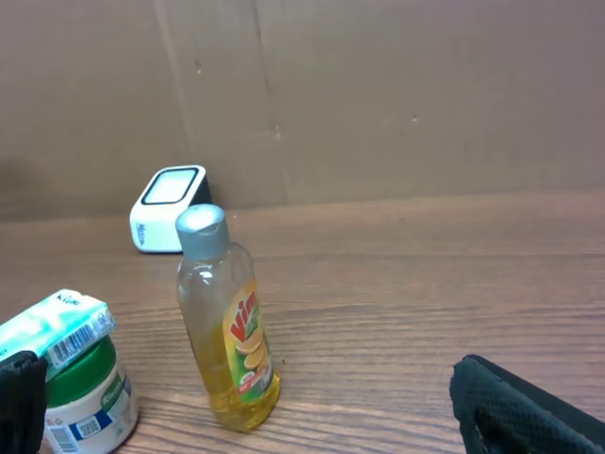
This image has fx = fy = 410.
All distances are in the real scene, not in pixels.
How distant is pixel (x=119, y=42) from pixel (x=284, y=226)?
370 millimetres
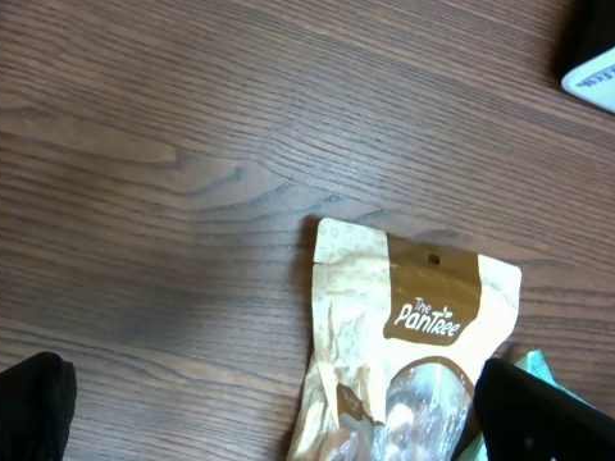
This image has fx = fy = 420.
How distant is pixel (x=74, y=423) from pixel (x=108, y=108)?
191 millimetres
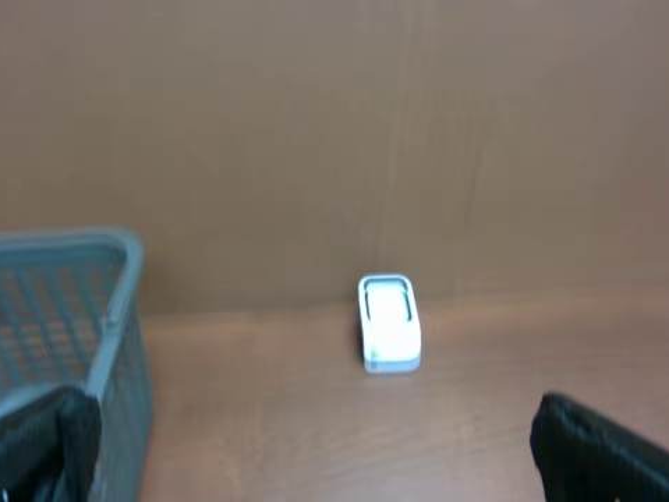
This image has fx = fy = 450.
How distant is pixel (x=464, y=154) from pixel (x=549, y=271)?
319 millimetres
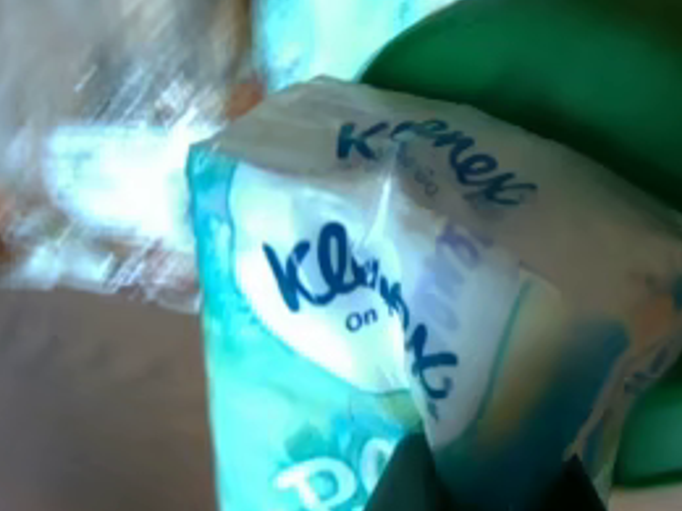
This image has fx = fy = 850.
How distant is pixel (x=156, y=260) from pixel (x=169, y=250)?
8 millimetres
